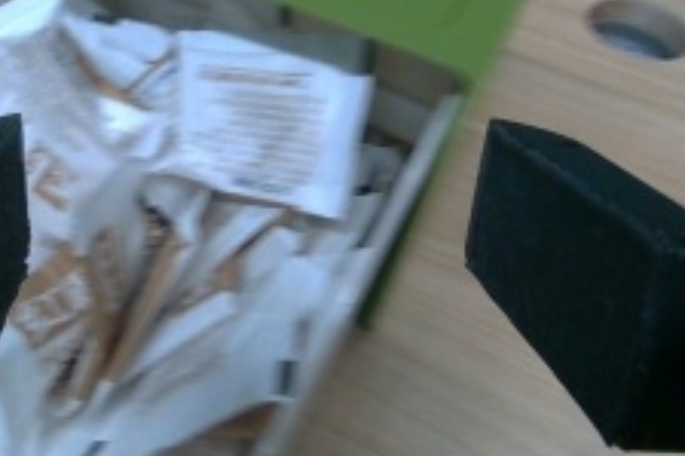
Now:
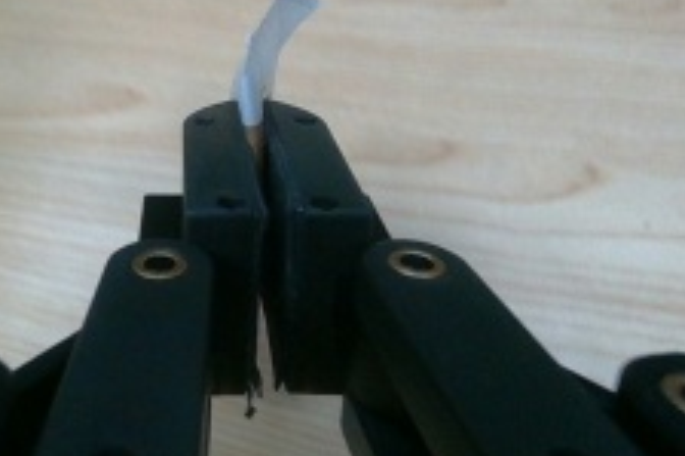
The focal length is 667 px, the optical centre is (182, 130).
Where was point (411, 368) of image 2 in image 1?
on the gripper
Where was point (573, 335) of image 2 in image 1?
out of view
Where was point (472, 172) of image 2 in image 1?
out of view
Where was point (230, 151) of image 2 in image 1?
on the gripper
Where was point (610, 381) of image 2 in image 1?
out of view
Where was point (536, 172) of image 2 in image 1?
out of view
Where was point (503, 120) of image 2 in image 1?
out of view
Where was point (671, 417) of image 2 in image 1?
on the gripper
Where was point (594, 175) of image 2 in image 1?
out of view
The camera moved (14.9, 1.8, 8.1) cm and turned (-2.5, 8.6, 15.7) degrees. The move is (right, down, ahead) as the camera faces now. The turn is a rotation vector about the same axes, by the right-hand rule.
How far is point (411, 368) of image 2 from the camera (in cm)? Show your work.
In image 1: it moves with the camera, so can't triangulate
Depth ≈ 6.0 cm
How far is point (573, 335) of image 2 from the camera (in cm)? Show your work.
In image 1: out of view, so can't triangulate
Depth ≈ 13.6 cm
